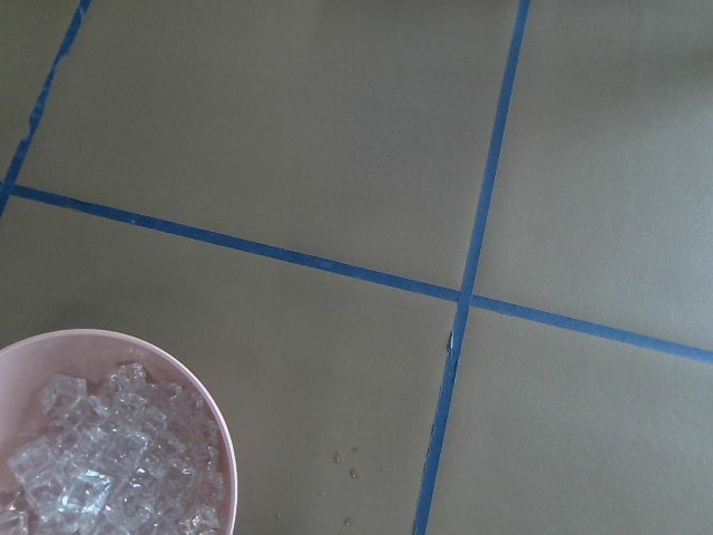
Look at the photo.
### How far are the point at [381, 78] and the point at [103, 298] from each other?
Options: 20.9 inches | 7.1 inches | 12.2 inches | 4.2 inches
12.2 inches

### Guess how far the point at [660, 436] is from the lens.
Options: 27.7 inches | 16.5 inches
16.5 inches

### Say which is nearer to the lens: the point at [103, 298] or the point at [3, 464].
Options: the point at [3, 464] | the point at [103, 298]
the point at [3, 464]

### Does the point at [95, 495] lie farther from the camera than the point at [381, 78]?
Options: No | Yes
No

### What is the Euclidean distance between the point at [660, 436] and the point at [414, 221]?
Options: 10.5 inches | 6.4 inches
10.5 inches

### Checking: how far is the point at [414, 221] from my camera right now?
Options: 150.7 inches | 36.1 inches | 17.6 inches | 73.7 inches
17.6 inches

